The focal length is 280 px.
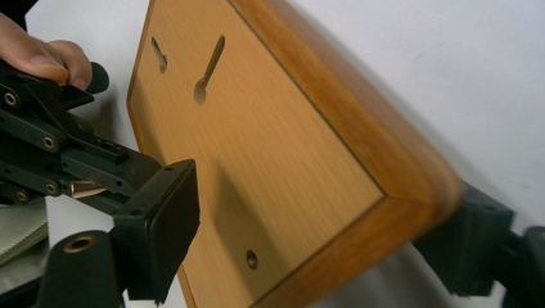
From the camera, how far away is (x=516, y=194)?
0.356 ft

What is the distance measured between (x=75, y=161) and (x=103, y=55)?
18.2 cm

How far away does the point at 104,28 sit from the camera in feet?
0.91

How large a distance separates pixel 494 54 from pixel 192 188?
0.14 metres

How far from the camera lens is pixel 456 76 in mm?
132

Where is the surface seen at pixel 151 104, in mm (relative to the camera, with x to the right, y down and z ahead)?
(-79, -32, 182)

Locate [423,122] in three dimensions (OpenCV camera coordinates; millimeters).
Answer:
(71, -15, 131)

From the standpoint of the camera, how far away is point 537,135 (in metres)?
0.11

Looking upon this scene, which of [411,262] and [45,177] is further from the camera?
[45,177]

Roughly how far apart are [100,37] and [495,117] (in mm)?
323

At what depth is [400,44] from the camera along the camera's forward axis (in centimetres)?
14.8

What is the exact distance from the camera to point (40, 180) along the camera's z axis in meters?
0.14

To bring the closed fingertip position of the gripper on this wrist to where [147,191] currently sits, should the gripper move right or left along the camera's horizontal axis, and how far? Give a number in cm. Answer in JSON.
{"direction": "left", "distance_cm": 4.2}

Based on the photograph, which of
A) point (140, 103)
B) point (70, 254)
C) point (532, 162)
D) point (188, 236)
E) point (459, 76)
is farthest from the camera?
point (140, 103)

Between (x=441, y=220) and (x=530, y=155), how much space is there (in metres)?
0.07

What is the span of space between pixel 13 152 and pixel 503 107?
0.766 ft

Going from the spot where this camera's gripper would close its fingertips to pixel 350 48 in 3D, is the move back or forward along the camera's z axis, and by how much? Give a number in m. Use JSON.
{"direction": "forward", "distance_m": 0.047}

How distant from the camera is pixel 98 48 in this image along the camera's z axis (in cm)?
26.9

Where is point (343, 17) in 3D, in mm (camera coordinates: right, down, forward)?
(44, -83, 169)

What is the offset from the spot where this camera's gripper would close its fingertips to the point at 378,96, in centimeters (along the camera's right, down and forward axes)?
(4.2, -3.4, 2.0)

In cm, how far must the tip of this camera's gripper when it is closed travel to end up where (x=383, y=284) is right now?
6.1

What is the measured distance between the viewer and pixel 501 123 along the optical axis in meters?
0.12

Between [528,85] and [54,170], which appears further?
[54,170]

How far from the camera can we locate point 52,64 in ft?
0.43

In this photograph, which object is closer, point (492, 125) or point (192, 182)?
point (192, 182)

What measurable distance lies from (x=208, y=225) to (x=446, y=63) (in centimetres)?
13.8

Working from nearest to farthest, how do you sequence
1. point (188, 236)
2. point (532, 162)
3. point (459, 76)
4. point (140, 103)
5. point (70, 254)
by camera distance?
point (70, 254)
point (188, 236)
point (532, 162)
point (459, 76)
point (140, 103)
